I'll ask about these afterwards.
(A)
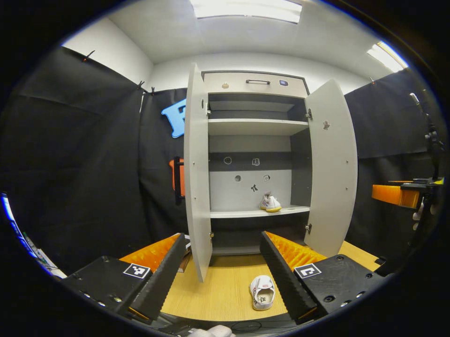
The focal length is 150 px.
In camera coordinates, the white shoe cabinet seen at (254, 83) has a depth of twenty-three inches.
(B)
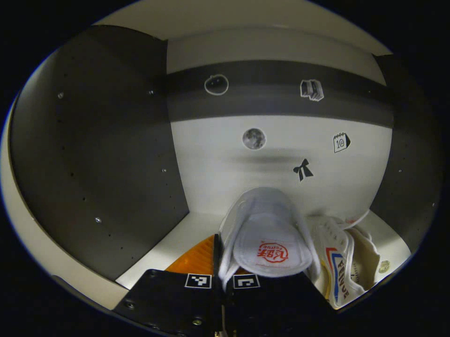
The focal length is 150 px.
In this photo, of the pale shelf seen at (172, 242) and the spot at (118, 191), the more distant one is the pale shelf seen at (172, 242).
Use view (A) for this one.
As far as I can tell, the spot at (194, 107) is fourteen inches from the camera.
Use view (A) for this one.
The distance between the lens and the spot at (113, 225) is twenty-four inches.
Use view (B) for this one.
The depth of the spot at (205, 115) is nine inches.
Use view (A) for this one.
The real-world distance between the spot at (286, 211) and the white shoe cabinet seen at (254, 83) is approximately twenty-six inches.
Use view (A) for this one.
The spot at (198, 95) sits fifteen inches from the camera.
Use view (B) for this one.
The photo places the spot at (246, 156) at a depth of ten inches.
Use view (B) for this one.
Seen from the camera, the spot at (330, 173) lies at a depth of ten inches.
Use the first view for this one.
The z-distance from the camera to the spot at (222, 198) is thirty inches.
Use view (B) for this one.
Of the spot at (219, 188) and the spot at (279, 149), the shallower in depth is the spot at (279, 149).
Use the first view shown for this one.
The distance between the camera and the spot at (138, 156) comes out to thirty-six inches.
